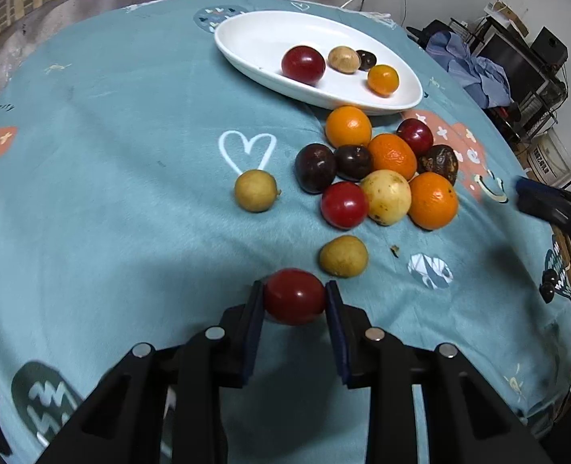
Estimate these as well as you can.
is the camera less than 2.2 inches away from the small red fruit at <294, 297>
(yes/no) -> No.
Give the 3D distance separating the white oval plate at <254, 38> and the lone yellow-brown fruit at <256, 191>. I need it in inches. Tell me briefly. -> Just about 9.6 inches.
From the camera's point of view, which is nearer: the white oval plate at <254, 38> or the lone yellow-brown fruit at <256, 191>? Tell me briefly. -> The lone yellow-brown fruit is nearer.
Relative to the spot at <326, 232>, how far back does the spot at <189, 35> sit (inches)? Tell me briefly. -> About 2.9 inches.
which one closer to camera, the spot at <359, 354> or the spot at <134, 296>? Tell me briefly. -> the spot at <359, 354>
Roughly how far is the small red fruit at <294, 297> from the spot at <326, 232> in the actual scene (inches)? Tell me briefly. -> 2.4 inches or so.
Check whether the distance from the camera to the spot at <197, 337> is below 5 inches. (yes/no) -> Yes.
